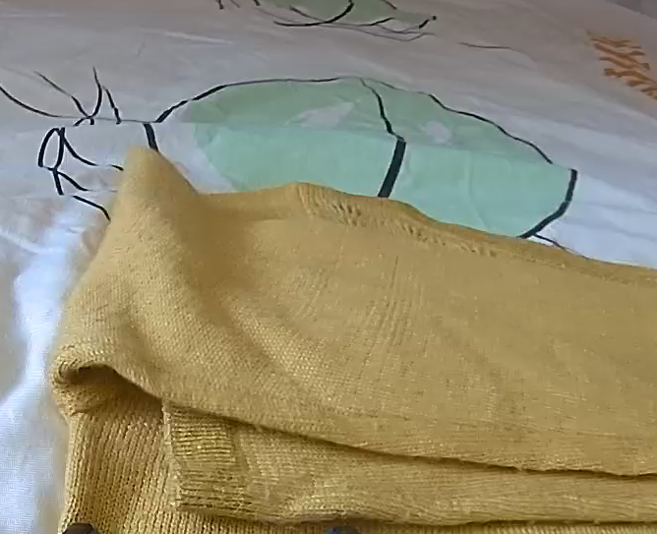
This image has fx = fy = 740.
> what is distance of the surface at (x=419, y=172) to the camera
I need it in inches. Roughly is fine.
~14 inches
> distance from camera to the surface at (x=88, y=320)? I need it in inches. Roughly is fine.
~7 inches
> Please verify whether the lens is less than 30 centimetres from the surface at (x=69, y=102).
nope
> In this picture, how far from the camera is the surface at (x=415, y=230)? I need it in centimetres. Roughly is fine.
~30 centimetres
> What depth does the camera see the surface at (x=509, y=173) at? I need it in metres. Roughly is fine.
~0.38 metres
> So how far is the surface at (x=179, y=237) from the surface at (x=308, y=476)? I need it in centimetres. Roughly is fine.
~10 centimetres
